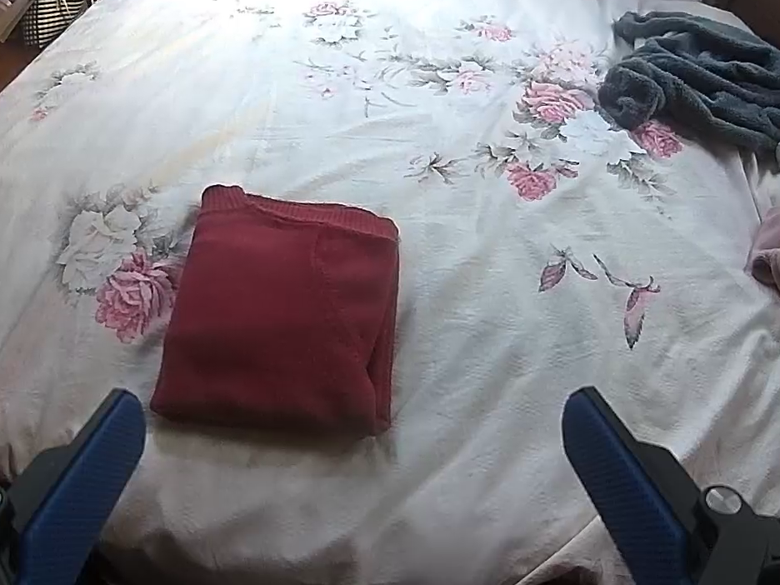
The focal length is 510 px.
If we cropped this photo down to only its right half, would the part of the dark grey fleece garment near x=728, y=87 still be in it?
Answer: yes
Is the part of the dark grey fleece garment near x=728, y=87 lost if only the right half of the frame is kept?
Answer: no
